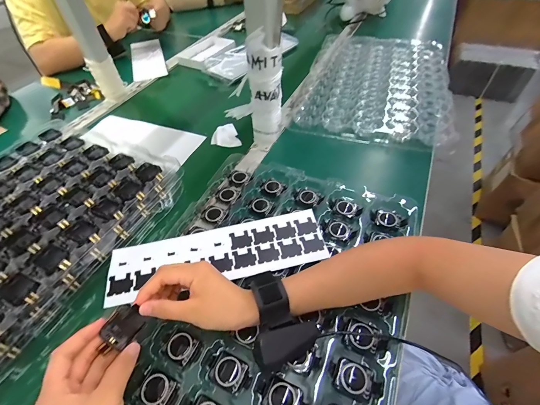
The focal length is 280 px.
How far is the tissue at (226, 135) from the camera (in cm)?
61.3
